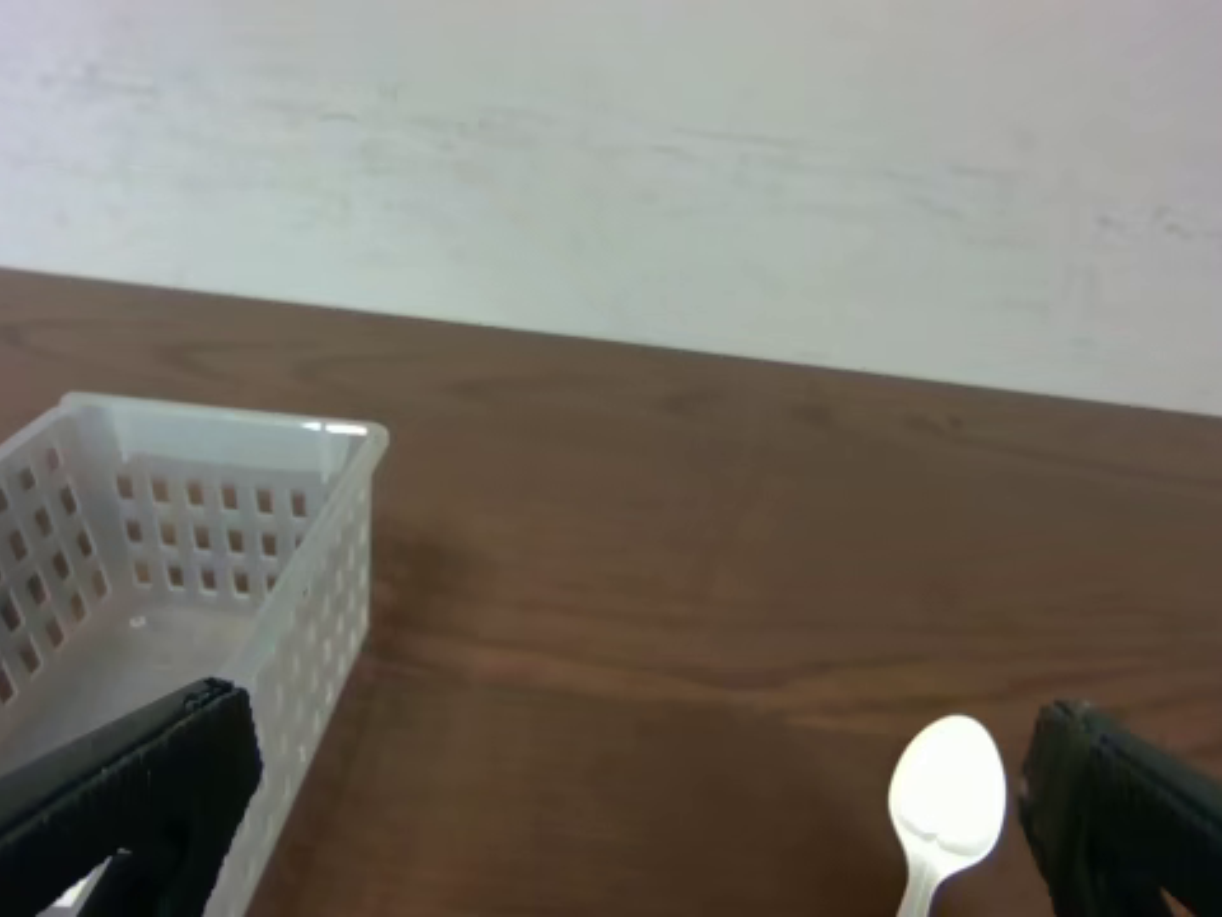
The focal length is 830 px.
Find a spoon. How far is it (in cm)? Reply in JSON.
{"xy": [950, 793], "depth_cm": 28.2}
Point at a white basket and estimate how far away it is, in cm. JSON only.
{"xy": [136, 561], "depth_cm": 33.0}
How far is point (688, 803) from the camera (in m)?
0.286
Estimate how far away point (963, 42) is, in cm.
49.3
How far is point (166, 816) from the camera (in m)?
0.080
